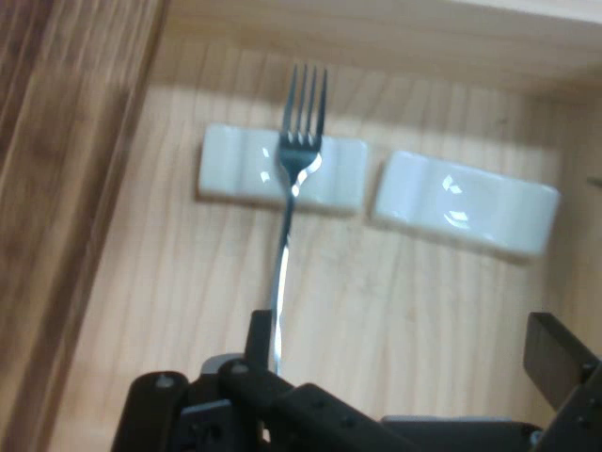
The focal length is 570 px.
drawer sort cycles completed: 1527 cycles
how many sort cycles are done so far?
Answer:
1527 cycles
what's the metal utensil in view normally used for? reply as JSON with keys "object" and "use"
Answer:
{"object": "fork", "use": "picking up and eating food"}
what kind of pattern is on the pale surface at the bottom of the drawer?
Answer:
wood grain lines
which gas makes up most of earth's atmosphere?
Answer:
nitrogen
Tell me how far into the scene point <484, 313> sits, measured from the camera.
Answer:
About 36.4 cm.
How far are the fork at pixel <287, 227> and point <484, 313> from each other?
Answer:
~13.7 cm
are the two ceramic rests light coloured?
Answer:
yes, both are
